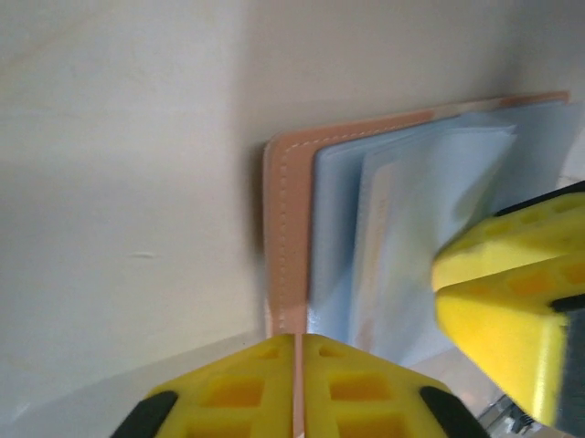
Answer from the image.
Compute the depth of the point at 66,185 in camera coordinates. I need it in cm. 6.2
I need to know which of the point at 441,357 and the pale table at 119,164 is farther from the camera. point at 441,357
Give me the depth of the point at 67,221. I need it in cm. 6.4
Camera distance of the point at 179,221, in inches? 3.0
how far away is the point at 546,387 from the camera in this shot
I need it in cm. 9.3
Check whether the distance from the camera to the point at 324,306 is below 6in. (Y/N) Y
